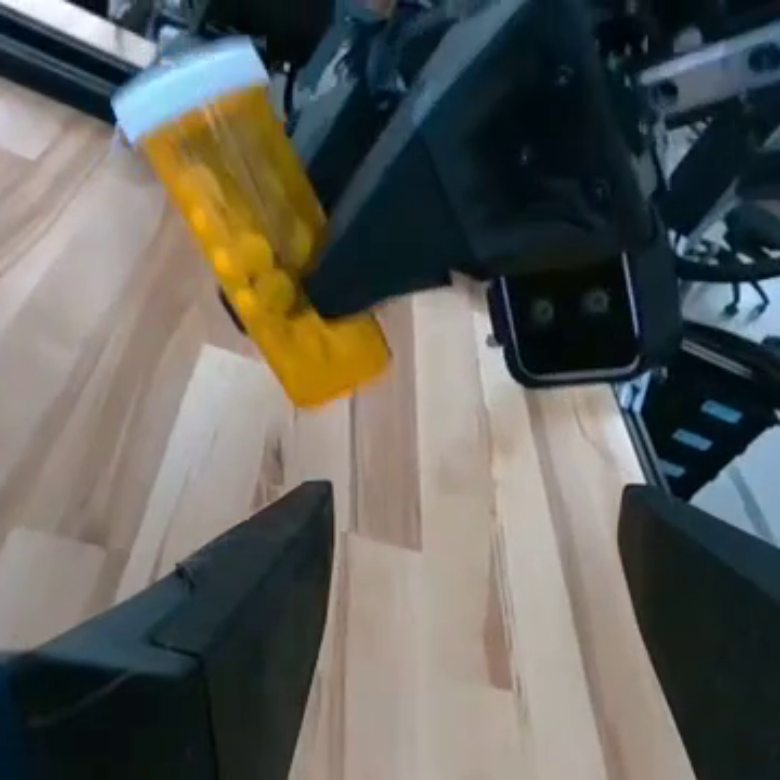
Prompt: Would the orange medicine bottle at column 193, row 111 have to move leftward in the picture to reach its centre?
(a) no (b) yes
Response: (a) no

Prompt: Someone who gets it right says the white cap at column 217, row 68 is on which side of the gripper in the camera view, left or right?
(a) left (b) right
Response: (a) left

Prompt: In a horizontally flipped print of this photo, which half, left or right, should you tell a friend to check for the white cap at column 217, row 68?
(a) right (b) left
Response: (a) right

